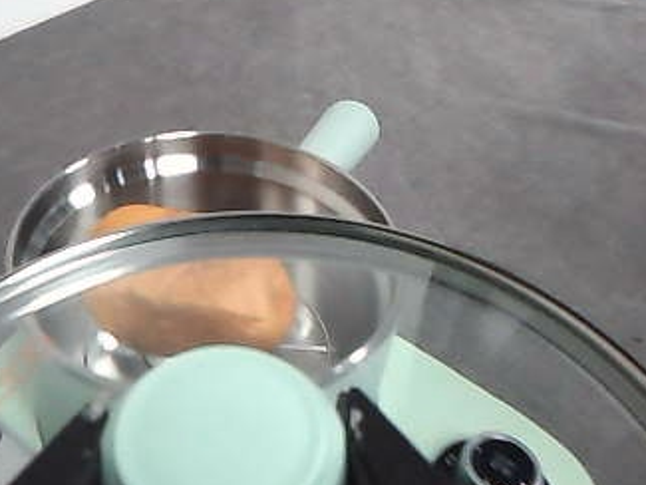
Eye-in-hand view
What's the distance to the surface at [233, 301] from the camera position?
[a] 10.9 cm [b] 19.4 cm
[b]
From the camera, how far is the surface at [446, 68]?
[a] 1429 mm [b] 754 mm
[b]
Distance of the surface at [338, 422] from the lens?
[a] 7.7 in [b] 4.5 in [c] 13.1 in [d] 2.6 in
[b]
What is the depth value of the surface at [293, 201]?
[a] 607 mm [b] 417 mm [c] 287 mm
[b]
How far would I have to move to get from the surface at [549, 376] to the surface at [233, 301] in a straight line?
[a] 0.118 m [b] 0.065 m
[b]
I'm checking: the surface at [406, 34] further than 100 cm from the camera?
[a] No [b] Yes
[a]
